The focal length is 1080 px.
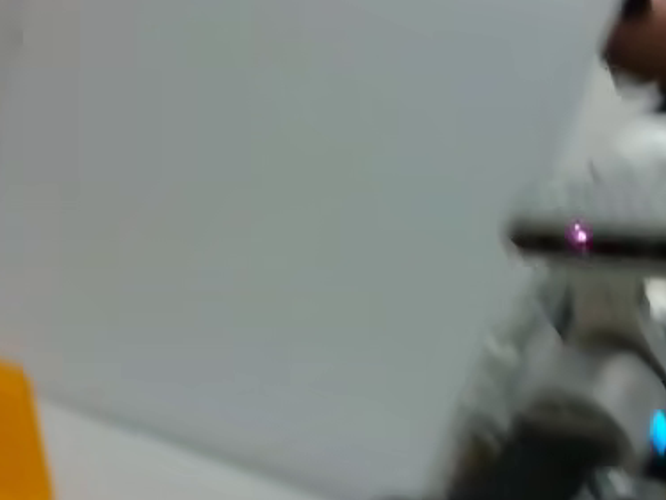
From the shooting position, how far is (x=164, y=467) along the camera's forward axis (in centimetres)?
76.4

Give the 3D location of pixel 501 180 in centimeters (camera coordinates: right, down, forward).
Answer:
(11.8, -4.9, 78.5)

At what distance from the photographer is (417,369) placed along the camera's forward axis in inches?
31.54

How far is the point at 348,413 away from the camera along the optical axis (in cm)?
80.6

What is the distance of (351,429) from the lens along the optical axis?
807mm

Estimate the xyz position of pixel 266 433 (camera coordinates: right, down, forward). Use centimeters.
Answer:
(-5.0, 13.8, 81.1)

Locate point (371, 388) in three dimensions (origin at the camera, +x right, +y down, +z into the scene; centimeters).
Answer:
(2.8, 10.3, 80.4)

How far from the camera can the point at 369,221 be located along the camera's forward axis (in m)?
0.79

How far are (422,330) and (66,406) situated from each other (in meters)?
0.28

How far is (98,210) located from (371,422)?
258 millimetres

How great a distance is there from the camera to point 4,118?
2.626ft

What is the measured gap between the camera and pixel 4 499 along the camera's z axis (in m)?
0.50

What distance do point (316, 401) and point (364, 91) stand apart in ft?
0.76

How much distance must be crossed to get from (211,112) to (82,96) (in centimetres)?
9.7

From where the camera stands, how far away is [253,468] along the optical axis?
2.669 feet

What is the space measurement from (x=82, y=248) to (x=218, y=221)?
106 millimetres

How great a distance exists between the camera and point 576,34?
77.1cm

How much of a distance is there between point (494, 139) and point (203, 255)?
0.23 m
